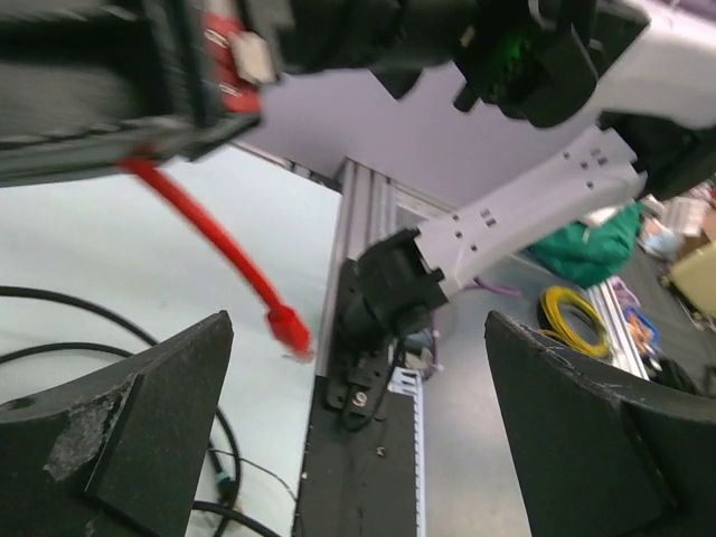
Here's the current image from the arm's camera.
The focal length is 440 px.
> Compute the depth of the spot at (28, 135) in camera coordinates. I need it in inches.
3.2 in
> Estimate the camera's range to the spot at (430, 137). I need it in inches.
26.2 in
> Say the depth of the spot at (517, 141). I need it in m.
0.664 m
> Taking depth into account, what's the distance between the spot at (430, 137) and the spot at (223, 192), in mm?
322 mm
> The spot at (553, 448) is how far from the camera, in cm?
9.8 cm
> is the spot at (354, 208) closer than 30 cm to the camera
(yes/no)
no
